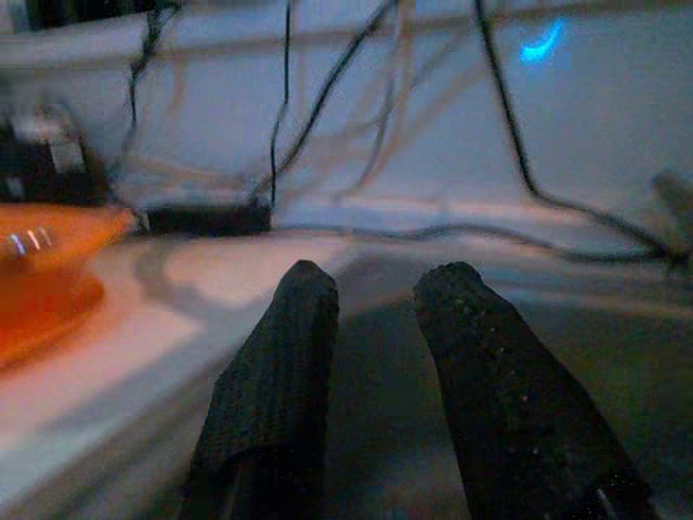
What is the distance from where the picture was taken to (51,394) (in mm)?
209

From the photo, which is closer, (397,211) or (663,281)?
(663,281)

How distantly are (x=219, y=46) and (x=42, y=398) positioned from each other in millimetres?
394

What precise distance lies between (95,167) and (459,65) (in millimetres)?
493

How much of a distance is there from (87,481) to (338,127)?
0.368m

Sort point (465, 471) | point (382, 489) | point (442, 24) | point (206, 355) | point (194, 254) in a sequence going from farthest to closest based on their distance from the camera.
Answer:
point (194, 254) → point (442, 24) → point (382, 489) → point (206, 355) → point (465, 471)

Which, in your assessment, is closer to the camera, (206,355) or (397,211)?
(206,355)

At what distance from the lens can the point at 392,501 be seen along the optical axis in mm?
316

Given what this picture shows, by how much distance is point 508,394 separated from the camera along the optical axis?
0.061 metres

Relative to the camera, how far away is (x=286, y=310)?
0.262 ft

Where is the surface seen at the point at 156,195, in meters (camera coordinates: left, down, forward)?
(0.249, -0.079, 0.568)

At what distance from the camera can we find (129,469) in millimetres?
159

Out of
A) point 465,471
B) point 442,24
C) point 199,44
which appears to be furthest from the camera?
point 199,44

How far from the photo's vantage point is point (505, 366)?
0.065 meters

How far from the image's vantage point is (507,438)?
5.9 cm

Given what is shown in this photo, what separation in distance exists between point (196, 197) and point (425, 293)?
0.481m

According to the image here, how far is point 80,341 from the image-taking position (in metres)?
0.260

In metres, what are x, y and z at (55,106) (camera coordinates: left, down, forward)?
(0.416, -0.213, 0.617)

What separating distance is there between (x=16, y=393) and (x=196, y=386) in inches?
3.45

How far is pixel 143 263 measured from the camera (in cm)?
39.9

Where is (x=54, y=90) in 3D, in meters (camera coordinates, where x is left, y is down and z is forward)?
(0.419, -0.237, 0.618)

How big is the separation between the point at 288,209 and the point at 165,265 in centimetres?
14.9
